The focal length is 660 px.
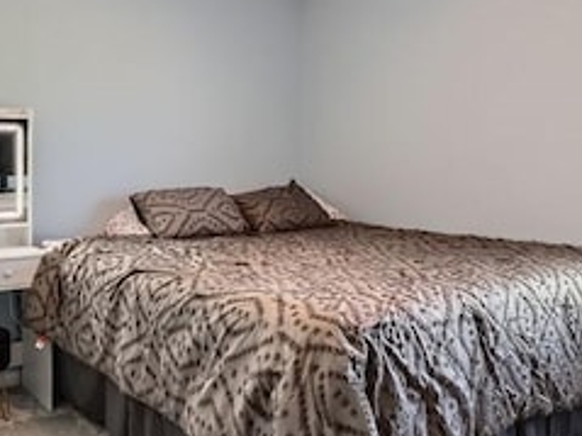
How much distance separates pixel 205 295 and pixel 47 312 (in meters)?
1.12

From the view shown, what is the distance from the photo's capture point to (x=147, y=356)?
2.52 m

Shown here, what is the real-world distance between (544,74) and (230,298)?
221 cm

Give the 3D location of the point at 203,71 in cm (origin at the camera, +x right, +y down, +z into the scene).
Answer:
(-60, -98, 426)

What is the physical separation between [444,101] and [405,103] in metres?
0.28

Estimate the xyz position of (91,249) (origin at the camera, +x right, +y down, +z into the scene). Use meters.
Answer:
(-0.99, 0.15, 3.11)

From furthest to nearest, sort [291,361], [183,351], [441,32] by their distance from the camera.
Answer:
[441,32]
[183,351]
[291,361]

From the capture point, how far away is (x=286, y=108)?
4.81 m

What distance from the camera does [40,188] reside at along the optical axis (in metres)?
3.52

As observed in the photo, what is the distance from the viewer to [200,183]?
14.3ft

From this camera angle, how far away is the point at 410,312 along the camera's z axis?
7.39 feet

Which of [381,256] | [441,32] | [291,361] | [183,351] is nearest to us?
[291,361]

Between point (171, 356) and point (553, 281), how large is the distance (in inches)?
62.9

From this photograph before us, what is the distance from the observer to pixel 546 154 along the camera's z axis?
358 cm

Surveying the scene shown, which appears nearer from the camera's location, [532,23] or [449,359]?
[449,359]

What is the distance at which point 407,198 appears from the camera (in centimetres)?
426

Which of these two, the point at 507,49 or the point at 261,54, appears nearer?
the point at 507,49

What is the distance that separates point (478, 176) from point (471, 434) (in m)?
1.85

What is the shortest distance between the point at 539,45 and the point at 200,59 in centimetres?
200

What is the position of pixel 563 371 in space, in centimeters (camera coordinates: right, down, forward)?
(103, 58, 284)

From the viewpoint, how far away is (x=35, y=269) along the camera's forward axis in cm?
312

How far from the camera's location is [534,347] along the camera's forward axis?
8.90 ft

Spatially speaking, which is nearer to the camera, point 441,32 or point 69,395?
point 69,395
